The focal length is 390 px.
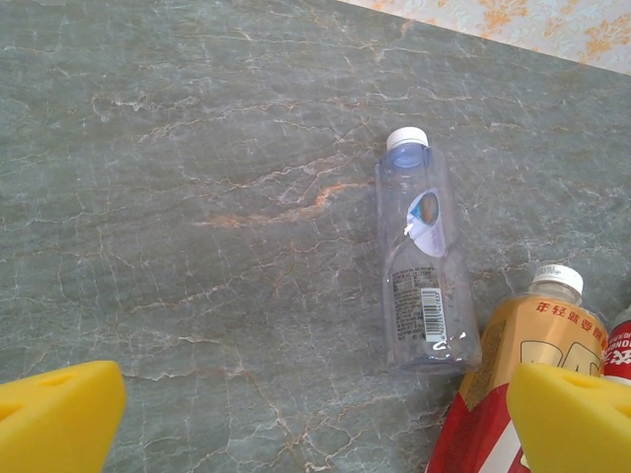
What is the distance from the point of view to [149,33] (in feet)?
1.126

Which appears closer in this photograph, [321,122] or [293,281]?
[293,281]

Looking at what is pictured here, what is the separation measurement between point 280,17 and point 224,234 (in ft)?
0.860

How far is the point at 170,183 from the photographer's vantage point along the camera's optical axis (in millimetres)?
276

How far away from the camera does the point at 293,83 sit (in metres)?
0.355

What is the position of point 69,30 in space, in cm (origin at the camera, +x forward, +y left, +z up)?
(32.3, 20.3, 17.5)

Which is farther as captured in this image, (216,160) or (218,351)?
(216,160)

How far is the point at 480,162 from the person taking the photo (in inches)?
14.29

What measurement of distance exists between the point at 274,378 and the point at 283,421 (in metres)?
0.024

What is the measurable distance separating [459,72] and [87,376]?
0.458 meters

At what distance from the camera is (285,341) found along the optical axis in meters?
0.243

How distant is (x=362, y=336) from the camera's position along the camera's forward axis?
25.6cm

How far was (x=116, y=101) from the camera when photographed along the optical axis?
300 millimetres

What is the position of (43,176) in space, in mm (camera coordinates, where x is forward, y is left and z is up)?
(257, 178, 40)

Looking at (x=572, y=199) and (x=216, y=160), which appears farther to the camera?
(x=572, y=199)

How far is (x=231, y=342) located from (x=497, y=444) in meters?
0.151

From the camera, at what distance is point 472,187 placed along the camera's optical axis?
34.5 centimetres
